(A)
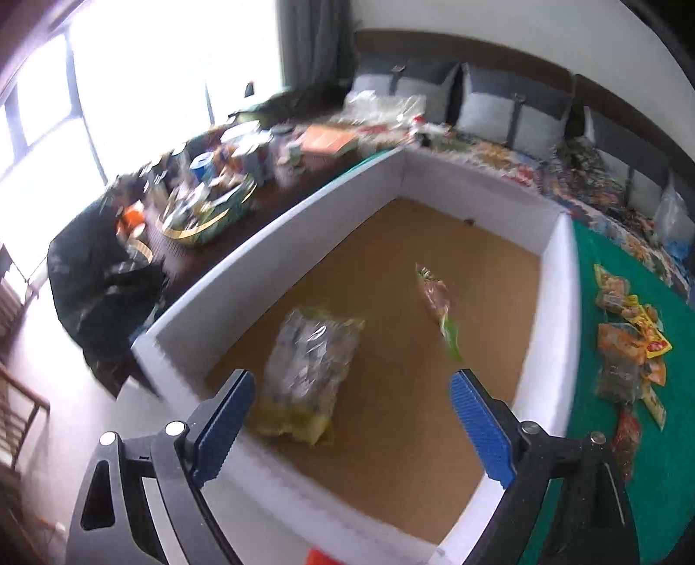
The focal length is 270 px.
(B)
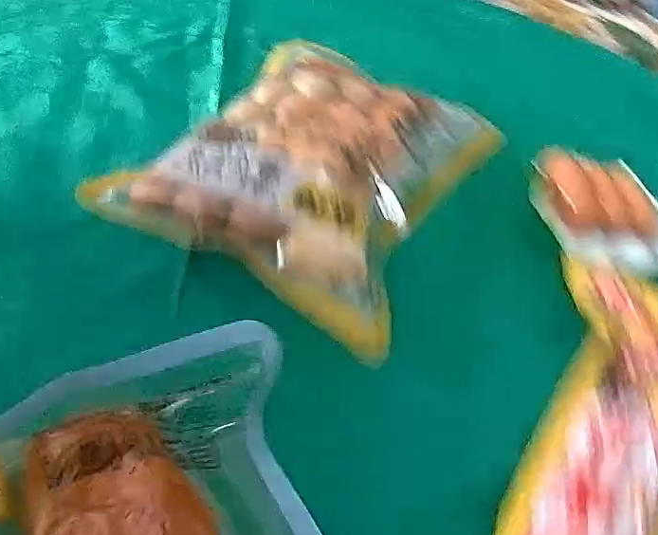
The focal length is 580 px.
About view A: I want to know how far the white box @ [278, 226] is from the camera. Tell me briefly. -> The white box @ [278, 226] sits about 27.1 cm away.
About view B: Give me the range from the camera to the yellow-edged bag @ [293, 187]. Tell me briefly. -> The yellow-edged bag @ [293, 187] sits about 14.7 cm away.
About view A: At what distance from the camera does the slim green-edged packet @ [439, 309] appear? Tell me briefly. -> About 28.8 cm from the camera.
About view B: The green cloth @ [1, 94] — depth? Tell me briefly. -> It's roughly 19.8 cm from the lens.
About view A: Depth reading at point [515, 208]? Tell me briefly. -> About 35.9 cm.
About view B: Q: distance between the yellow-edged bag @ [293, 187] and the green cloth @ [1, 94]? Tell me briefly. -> Around 13.5 cm, point to point.
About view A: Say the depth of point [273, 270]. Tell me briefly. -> Estimated at 29.3 cm.
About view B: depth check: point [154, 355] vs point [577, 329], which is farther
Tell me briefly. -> My answer is point [577, 329].
